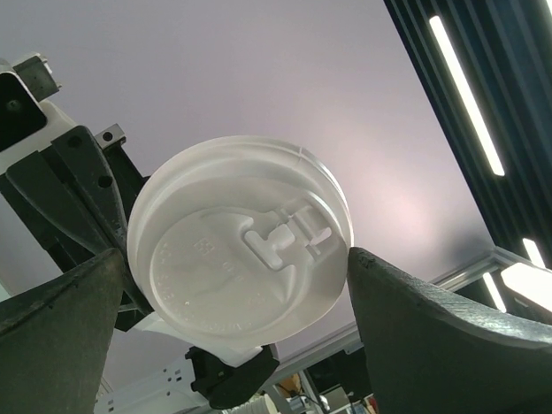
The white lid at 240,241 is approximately 0.083 metres in width.
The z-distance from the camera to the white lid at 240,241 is 0.138 metres.
